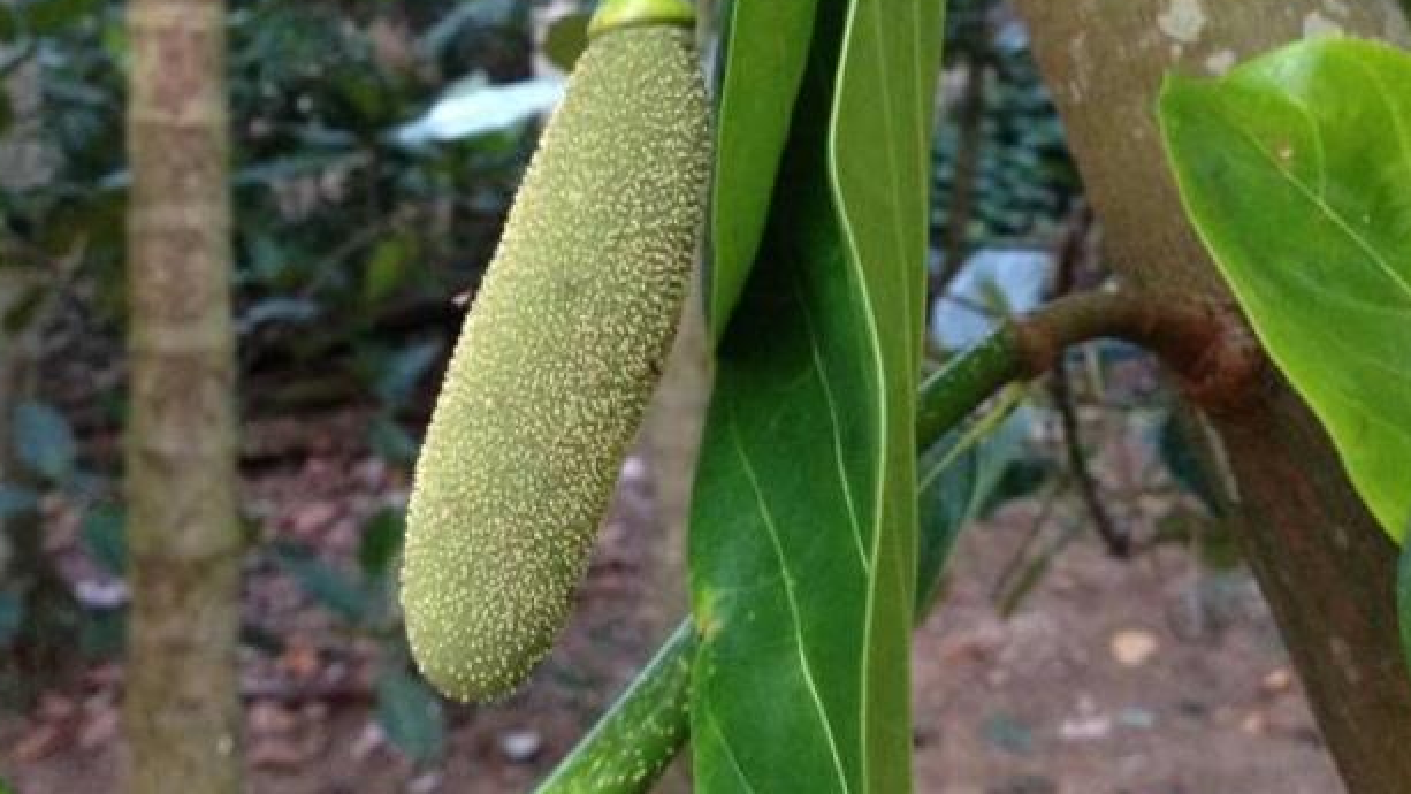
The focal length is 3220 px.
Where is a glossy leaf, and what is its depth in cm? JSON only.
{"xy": [829, 555], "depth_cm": 33.9}
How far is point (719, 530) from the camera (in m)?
0.35
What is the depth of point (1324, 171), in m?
0.39
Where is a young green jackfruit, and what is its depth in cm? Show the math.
Position in the image: (555, 364)
Endpoints: (450, 691), (666, 24)
Span in the image = √((666 − 450)² + (691 − 24)²) = 701 px
Physical span ≈ 7.8 cm
Distance from the camera = focal length × physical span / span in the image = 3220 × 7.8 / 701 = 35.8 cm
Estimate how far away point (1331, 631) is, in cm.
41.5
